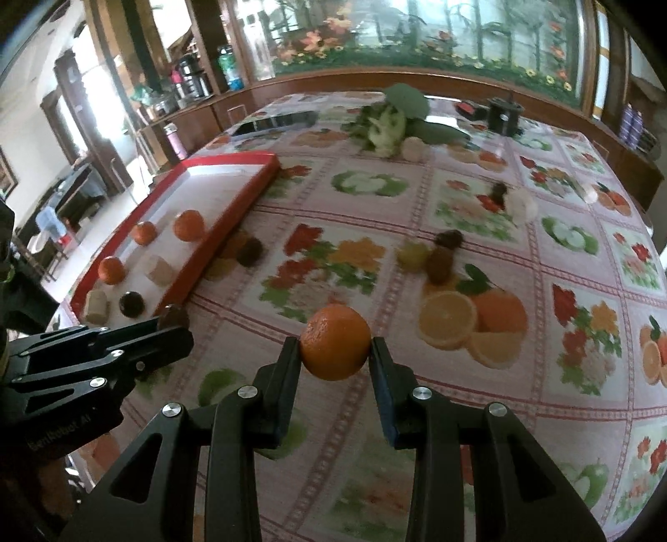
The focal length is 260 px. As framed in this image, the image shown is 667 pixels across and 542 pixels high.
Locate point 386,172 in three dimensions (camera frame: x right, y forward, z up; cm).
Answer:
(6.3, 27.2, 12.1)

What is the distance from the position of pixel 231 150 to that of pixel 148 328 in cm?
38.6

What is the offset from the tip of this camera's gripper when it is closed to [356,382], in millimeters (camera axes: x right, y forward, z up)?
(14, 20, -28)

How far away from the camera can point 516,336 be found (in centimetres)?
14.4

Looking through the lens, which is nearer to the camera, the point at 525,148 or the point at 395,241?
the point at 395,241

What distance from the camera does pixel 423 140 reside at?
1.011ft

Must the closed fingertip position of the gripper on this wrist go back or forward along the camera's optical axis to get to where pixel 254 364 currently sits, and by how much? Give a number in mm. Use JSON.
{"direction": "forward", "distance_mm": 36}

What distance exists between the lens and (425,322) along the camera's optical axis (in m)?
0.164

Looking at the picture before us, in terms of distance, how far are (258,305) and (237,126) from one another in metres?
0.476

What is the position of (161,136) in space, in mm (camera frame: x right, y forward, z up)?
(-1345, 1467, 1119)

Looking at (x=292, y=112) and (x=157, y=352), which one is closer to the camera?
(x=157, y=352)

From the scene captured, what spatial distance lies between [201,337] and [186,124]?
5.341 ft

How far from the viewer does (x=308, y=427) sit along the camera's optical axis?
136 millimetres

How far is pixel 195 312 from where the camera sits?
19.9cm

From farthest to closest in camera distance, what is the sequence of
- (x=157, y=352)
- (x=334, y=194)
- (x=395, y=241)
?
(x=334, y=194), (x=395, y=241), (x=157, y=352)

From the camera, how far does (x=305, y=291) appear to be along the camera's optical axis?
0.638 ft

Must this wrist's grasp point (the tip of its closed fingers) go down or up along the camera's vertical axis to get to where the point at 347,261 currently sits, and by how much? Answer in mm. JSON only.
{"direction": "up", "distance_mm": 50}

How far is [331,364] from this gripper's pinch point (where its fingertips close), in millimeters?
26

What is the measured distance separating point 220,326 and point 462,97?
4.079ft

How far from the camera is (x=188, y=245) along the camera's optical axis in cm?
25.1

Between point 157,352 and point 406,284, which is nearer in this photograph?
point 157,352

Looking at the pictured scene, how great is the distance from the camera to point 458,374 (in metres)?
0.140

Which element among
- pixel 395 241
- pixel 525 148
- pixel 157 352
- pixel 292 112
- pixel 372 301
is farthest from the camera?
pixel 292 112

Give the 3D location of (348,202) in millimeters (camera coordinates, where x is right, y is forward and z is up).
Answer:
(17, 248, 75)

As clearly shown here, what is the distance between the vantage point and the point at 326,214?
0.795 ft

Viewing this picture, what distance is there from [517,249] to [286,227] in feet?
0.717

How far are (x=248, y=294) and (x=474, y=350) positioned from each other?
0.574 feet
